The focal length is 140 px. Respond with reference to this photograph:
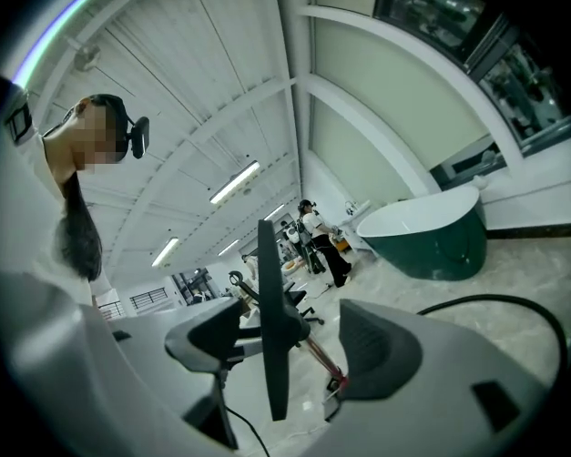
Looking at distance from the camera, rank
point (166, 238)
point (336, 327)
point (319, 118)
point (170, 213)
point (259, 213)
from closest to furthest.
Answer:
point (336, 327) < point (319, 118) < point (170, 213) < point (166, 238) < point (259, 213)

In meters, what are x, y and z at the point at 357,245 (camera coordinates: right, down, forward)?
(1.336, 0.312, 2.366)

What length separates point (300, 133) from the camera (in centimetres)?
243.5

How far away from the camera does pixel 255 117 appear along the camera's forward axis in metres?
1.808

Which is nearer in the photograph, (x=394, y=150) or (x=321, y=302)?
(x=394, y=150)

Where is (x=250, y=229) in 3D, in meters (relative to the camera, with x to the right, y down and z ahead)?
(-1.154, 0.046, 4.508)

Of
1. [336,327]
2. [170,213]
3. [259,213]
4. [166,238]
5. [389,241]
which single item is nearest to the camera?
[389,241]

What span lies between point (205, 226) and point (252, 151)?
244.6cm

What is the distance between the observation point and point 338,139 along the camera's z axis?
1867 mm

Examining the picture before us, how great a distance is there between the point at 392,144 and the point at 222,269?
17.745 feet

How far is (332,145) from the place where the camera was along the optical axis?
2.081m

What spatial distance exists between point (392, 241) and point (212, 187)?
301.8 cm

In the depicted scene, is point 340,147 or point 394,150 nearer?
point 394,150

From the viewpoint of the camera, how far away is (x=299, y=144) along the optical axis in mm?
2830

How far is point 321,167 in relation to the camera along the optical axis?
275.1 centimetres

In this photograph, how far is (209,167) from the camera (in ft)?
6.901

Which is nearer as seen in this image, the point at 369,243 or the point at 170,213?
the point at 369,243

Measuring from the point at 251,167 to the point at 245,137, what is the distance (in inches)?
20.45

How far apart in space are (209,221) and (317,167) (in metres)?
3.112

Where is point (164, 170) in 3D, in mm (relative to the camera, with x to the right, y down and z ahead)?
(-1670, -800, 1459)

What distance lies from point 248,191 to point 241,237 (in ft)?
6.658

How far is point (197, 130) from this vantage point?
1.382 metres

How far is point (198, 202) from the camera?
263.6cm
